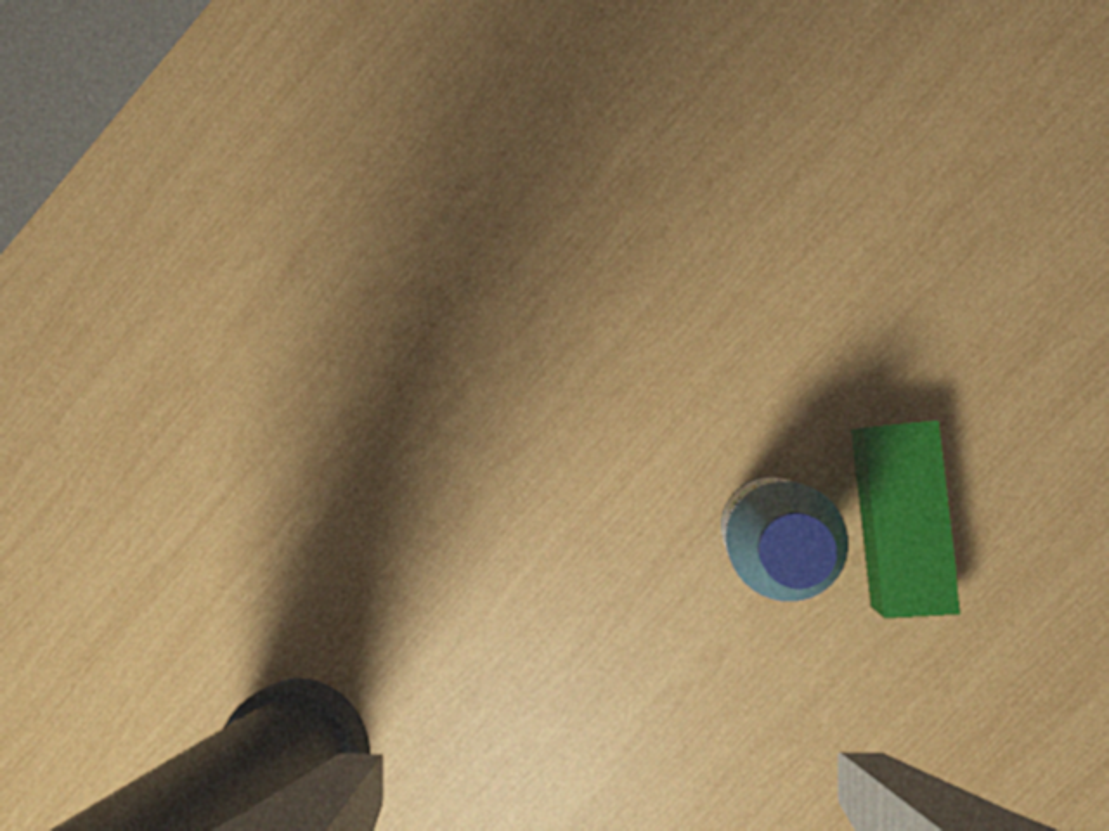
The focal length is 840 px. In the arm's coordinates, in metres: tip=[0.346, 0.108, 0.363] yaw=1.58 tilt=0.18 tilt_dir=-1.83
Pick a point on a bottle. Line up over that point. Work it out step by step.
Bottle: pixel (784, 539)
Where the gripper would land: (672, 548)
Gap right in the picture ~ 0.048 m
Gap up in the picture ~ 0.019 m
Picture right, in the arm's axes = (cos(yaw), sin(yaw)) = (cos(1.58), sin(1.58)) = (-0.009, 1.000)
Picture up, in the arm's axes = (-sin(yaw), cos(yaw)) = (-1.000, -0.009)
Move = gap right * picture right + gap up * picture up = 0.048 * (-0.009, 1.000) + 0.019 * (-1.000, -0.009) = (-0.019, 0.048) m
New position = tip + move = (0.346, 0.108) + (-0.019, 0.048) = (0.327, 0.156) m
Length of the move = sqrt((-0.019)**2 + 0.048**2) = 0.052 m
Lined up to begin with (within 0.02 m)? 0.052 >= 0.02, so no
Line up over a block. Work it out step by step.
Block: pixel (905, 520)
Where the gripper would land: (672, 548)
Gap right in the picture ~ 0.117 m
Gap up in the picture ~ 0.019 m
Picture right, in the arm's axes = (cos(yaw), sin(yaw)) = (cos(1.58), sin(1.58)) = (-0.009, 1.000)
Picture up, in the arm's axes = (-sin(yaw), cos(yaw)) = (-1.000, -0.009)
Move = gap right * picture right + gap up * picture up = 0.117 * (-0.009, 1.000) + 0.019 * (-1.000, -0.009) = (-0.020, 0.117) m
New position = tip + move = (0.346, 0.108) + (-0.020, 0.117) = (0.326, 0.225) m
Length of the move = sqrt((-0.020)**2 + 0.117**2) = 0.119 m
Lined up to begin with (within 0.02 m)? 0.119 >= 0.02, so no
